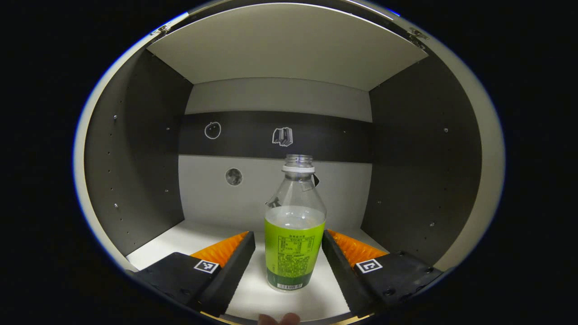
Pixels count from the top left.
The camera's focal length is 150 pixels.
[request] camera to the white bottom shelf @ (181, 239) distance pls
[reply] 0.213 metres
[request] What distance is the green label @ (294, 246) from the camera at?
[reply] 0.115 metres
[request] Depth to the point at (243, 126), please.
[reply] 0.290 metres
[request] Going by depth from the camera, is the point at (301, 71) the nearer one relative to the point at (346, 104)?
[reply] yes
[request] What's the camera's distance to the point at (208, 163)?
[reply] 0.287 metres
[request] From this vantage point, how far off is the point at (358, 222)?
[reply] 0.323 metres
